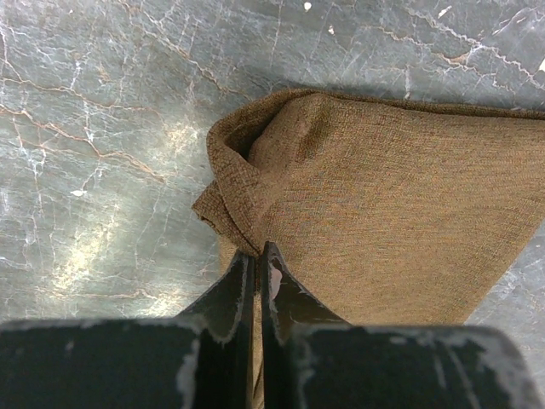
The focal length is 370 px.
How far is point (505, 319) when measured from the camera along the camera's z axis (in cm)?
32.5

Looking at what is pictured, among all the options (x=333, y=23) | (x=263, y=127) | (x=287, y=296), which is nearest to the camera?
(x=287, y=296)

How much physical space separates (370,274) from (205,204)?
13.5 centimetres

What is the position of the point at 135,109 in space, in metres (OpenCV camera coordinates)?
(-0.058, -0.040, 0.153)

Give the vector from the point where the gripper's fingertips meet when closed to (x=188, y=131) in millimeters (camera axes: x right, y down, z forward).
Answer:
(-32, -52, 14)

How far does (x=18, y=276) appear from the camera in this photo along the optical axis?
20.3 cm

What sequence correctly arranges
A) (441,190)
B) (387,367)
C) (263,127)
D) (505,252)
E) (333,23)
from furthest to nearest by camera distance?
(505,252) > (441,190) > (263,127) > (333,23) > (387,367)

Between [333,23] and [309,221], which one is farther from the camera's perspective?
[309,221]

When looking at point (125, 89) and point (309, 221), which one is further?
point (309, 221)

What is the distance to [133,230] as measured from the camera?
19.4 cm

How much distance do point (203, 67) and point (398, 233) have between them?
0.472 feet

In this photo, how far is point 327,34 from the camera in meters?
0.146

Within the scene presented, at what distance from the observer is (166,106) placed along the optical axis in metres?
0.154

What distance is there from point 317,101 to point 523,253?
20.9 cm

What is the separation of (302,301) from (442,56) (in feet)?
0.430

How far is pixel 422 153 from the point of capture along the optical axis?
18.2cm

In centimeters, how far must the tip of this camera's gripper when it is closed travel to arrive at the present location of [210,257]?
7.6

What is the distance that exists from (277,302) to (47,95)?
12.6 cm

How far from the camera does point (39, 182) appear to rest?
0.549 feet

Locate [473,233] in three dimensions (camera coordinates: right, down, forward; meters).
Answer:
(0.122, 0.017, 0.227)

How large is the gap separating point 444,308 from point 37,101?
0.281m

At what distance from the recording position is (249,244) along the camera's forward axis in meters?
0.139

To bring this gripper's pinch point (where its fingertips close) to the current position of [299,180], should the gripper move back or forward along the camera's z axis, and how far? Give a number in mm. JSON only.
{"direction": "forward", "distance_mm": 34}

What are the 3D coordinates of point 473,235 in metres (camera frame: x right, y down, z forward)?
(0.123, 0.019, 0.228)

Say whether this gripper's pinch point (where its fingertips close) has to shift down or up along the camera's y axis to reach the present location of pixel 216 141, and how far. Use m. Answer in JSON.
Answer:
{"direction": "up", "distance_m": 0.045}

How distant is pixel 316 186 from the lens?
0.618 feet
